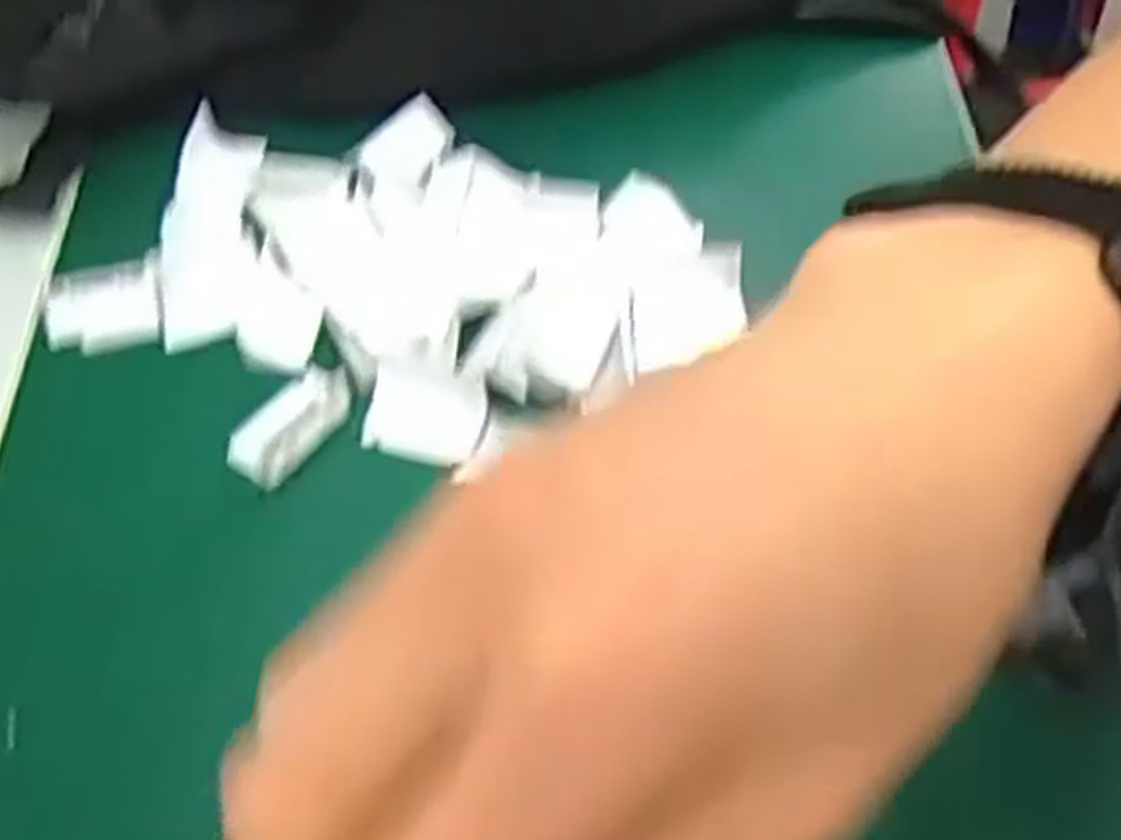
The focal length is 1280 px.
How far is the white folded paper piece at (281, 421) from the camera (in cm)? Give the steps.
Opposite edges: (240, 477), (345, 372)
Physical span ≈ 4.2 cm
Apparent span = √((345 − 240)² + (477 − 372)²) = 148 px
Distance from the camera = focal length × physical span ÷ apparent span = 1280 × 4.2 ÷ 148 = 36.3 cm
